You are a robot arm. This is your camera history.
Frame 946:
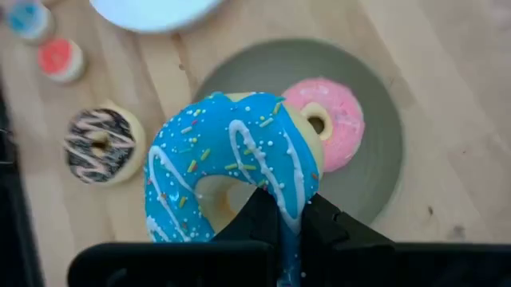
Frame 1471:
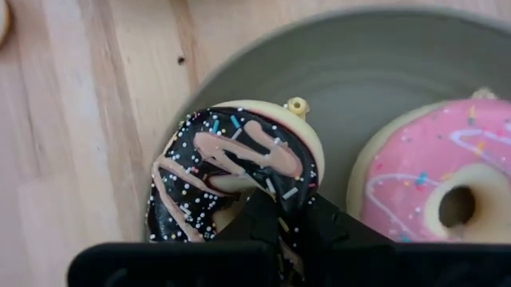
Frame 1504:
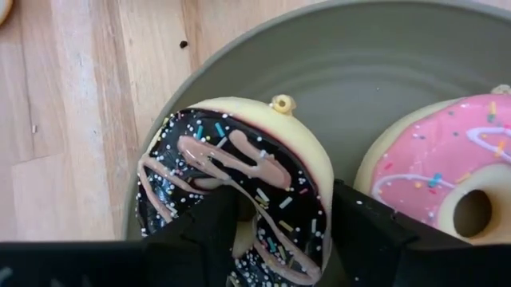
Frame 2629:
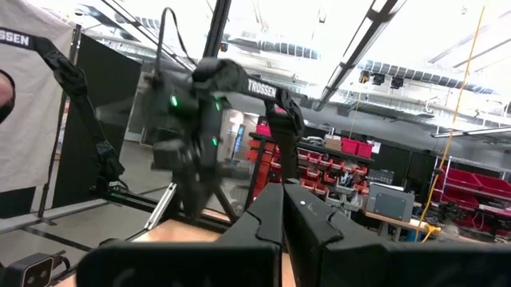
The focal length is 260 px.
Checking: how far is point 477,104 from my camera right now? 3.810 m.
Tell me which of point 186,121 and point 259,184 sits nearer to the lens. Point 186,121.
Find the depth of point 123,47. 4.410 m.
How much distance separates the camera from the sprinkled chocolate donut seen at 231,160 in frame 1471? 0.089 m.
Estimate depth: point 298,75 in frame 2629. 4.400 m.
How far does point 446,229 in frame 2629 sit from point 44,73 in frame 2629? 3.479 m.
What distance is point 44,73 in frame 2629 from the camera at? 2.029 m.
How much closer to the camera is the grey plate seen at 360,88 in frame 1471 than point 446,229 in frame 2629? 1.979 m.
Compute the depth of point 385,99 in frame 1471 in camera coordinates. 0.121 m.
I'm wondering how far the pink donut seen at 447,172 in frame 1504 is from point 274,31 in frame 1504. 0.088 m.
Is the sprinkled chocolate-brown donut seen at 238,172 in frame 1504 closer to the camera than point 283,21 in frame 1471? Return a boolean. True
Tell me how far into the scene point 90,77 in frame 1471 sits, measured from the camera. 0.155 m.
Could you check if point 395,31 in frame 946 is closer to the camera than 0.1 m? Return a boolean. False
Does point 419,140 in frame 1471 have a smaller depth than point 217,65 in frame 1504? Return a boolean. True
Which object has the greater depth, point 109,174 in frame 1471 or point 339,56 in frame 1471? Point 109,174 in frame 1471.
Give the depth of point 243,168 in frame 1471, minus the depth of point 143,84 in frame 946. -0.194 m.
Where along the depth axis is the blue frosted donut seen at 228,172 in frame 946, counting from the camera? 0.090 m.
